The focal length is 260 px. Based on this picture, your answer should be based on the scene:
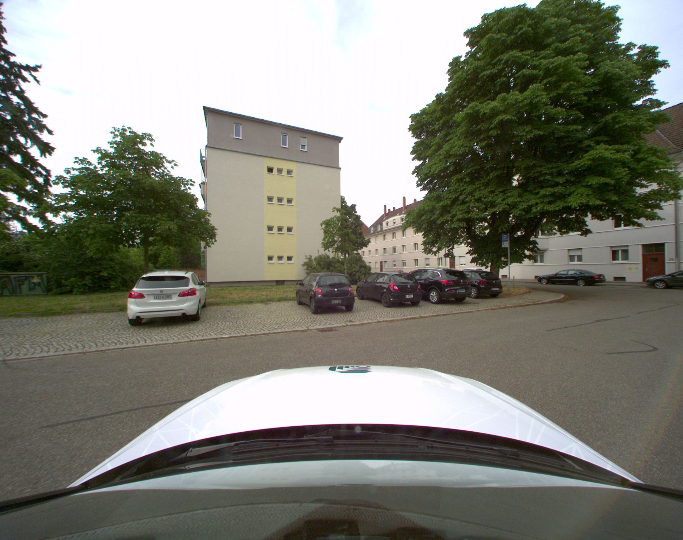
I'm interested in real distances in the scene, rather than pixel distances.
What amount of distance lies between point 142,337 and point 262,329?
110 inches

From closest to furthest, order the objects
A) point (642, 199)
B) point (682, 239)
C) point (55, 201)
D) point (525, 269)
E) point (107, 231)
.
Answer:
point (107, 231), point (55, 201), point (642, 199), point (682, 239), point (525, 269)

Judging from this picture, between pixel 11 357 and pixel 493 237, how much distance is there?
20.5 meters

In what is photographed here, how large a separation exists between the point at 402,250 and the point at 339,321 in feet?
152

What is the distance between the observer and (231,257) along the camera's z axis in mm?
22505

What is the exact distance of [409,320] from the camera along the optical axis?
8.25 m

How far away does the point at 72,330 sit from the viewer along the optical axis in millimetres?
7066

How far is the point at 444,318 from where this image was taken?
8.51 m

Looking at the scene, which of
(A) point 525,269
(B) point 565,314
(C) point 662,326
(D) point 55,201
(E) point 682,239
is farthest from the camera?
(A) point 525,269

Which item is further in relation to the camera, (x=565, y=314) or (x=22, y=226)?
(x=22, y=226)

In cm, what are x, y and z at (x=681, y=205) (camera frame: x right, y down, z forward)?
(2619, -487, 1997)

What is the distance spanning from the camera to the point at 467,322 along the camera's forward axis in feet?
25.2

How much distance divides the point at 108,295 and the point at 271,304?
11.0 meters

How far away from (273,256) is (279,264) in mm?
989

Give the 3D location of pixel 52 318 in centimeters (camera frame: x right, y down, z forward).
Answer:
(-1005, 167, 875)

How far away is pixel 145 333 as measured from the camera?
22.3ft

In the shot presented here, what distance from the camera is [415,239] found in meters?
48.9

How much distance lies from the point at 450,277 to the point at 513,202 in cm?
634

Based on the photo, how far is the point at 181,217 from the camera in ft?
38.0

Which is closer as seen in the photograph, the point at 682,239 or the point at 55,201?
the point at 55,201

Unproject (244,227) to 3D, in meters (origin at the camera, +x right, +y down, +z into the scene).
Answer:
(-9.11, -3.65, 22.96)

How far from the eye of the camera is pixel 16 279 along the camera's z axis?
602 inches

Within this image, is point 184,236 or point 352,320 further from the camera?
point 184,236
